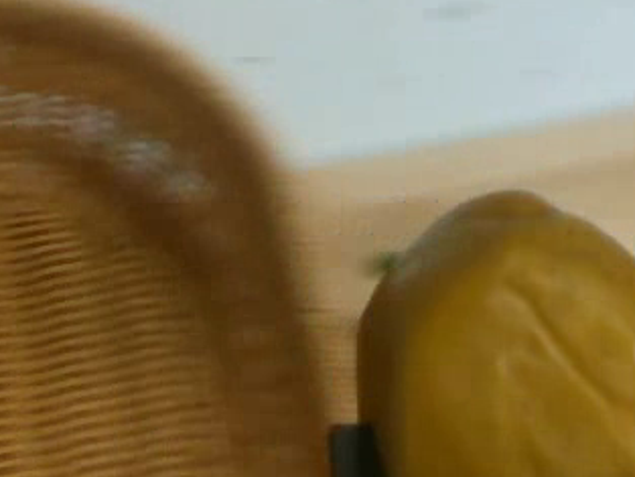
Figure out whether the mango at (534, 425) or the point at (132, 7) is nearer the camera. the mango at (534, 425)
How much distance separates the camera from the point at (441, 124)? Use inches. It's about 18.8 inches away.
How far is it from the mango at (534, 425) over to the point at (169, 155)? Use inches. Straight line: 11.9 inches.
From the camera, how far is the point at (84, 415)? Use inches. 16.8 inches or so.
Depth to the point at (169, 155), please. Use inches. 17.1 inches, roughly.
